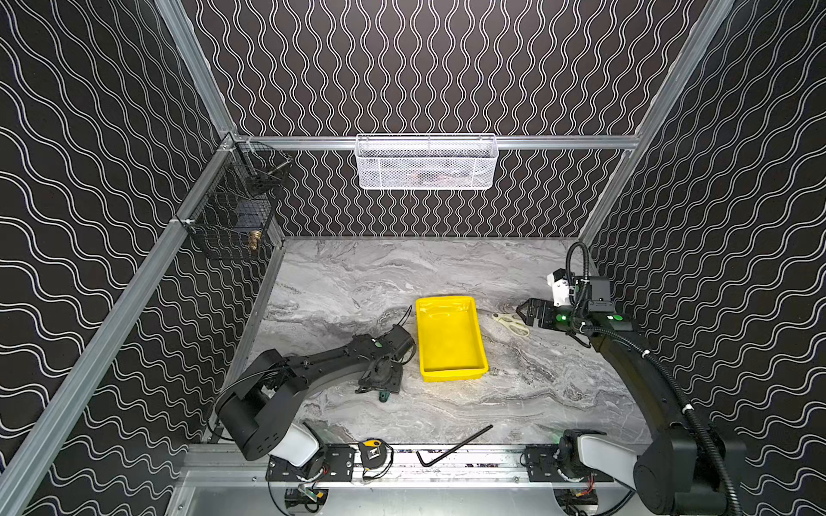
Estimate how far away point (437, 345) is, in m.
0.939
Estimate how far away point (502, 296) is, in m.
1.070
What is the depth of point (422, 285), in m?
1.094
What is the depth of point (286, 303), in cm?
104.8
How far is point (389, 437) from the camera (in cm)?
79.8
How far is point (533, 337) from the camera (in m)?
0.974
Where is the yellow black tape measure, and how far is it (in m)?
(373, 451), 0.750 m
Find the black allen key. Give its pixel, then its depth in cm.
(461, 443), 78.3 cm
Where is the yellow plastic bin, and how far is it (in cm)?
(451, 343), 94.0 cm
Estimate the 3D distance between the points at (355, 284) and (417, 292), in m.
0.215
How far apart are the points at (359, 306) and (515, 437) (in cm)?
57.7
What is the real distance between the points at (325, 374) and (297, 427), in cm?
14.7
